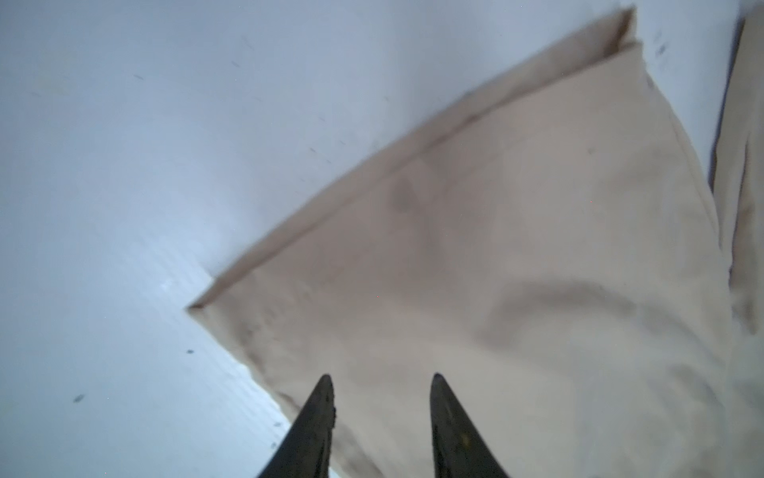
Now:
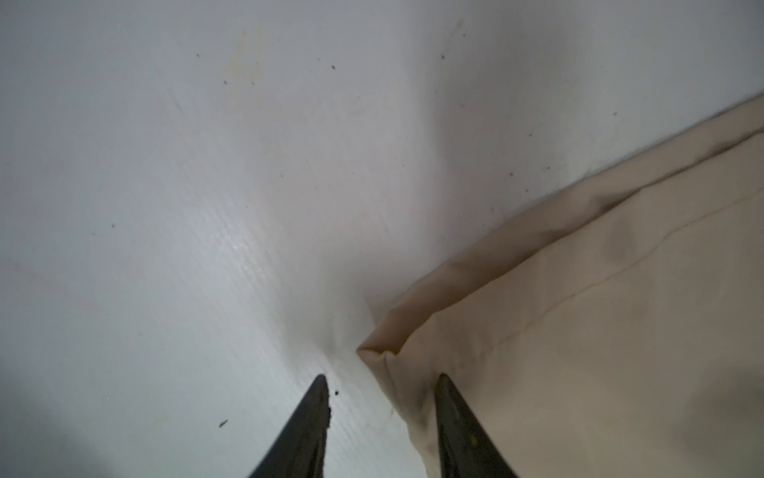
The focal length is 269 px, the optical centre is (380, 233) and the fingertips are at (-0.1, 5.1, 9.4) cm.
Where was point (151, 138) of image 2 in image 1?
out of view
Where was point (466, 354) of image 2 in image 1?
[283, 302]
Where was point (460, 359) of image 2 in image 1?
[279, 307]
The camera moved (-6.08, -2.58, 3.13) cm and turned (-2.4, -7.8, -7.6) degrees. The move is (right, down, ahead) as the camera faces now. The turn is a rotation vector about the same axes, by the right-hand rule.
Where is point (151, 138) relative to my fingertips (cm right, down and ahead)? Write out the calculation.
Same point in image 1: out of view, so can't triangulate
Estimated depth ≈ 8.8 cm
Right of the camera ≈ -7.6 cm
Down from the camera ≈ -2.9 cm
Offset = (right, down, depth) - fingertips = (-7.6, -2.9, 8.8) - (-0.1, 5.1, 9.4) = (-7.5, -8.0, -0.6) cm
Between the fingers? no
